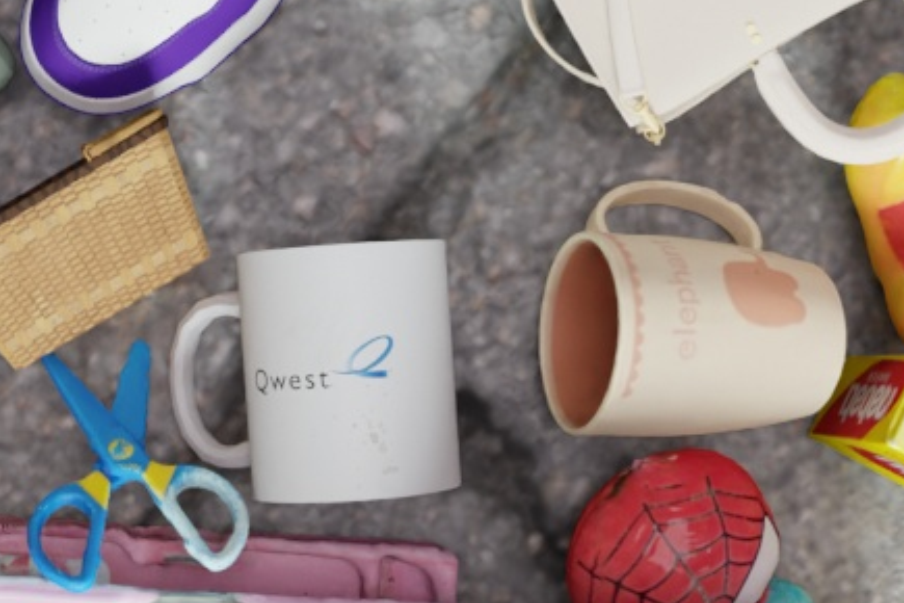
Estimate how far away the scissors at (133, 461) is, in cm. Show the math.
Edge pixels: (61, 360), (63, 589)
Actual span across the line of sight ≈ 9.0 cm
Span in the image = sqrt((63 - 61)^2 + (589 - 360)^2) = 229 px
Focal length ≈ 1910 px
Distance = focal length * actual span / span in the image = 1910 * 9.0 / 229 = 75.1 cm
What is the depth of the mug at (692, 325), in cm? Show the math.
Edge pixels: (539, 312), (845, 313)
Actual span across the line of sight ≈ 12.4 cm
Span in the image = sqrt((845 - 539)^2 + (313 - 312)^2) = 306 px
Distance = focal length * actual span / span in the image = 1910 * 12.4 / 306 = 77.4 cm
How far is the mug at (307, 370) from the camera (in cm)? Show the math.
Edge pixels: (169, 370), (455, 372)
Actual span across the line of sight ≈ 11.4 cm
Span in the image = sqrt((455 - 169)^2 + (372 - 370)^2) = 286 px
Distance = focal length * actual span / span in the image = 1910 * 11.4 / 286 = 76.1 cm
